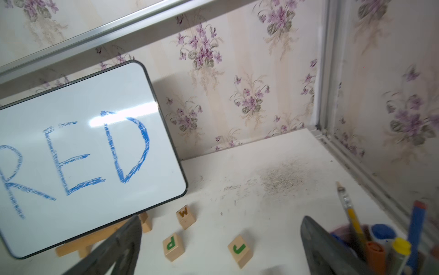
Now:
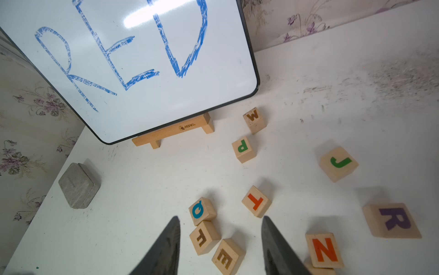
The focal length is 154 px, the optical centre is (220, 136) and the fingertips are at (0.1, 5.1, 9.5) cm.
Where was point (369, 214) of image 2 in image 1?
out of view
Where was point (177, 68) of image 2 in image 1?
[122, 176]
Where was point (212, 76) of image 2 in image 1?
[151, 182]
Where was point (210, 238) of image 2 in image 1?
out of view
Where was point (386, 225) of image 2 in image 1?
out of view
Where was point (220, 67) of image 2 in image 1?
[157, 175]
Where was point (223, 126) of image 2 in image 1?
[160, 223]
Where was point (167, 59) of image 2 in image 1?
[115, 169]
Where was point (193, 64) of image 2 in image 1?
[135, 173]
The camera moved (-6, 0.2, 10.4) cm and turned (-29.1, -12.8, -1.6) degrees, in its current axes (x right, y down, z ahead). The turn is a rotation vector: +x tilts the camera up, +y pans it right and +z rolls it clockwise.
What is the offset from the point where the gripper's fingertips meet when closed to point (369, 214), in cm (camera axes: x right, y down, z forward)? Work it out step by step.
Match in image 1: out of view, so can't triangulate
Estimated depth ~ 17.0 cm
Right of the camera ~ 16.5 cm
Down from the camera ~ 8.0 cm
From the fingertips = (right, down, depth) - fingertips = (16.5, 8.0, 17.0) - (0.1, 5.1, 9.5) = (16.4, 2.9, 7.5) cm
Between the fingers? no
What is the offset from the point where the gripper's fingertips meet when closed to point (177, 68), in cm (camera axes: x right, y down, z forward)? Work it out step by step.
Match in image 1: (122, 176)
Lens distortion: small, but non-square pixels can throw off triangulation
Estimated depth ~ 26.8 cm
Right of the camera ~ -7.5 cm
Down from the camera ~ -11.1 cm
From the fingertips = (right, down, depth) - fingertips = (-7.5, -11.1, 26.8) - (0.1, 5.1, 9.5) = (-7.6, -16.2, 17.3) cm
Between the fingers? no
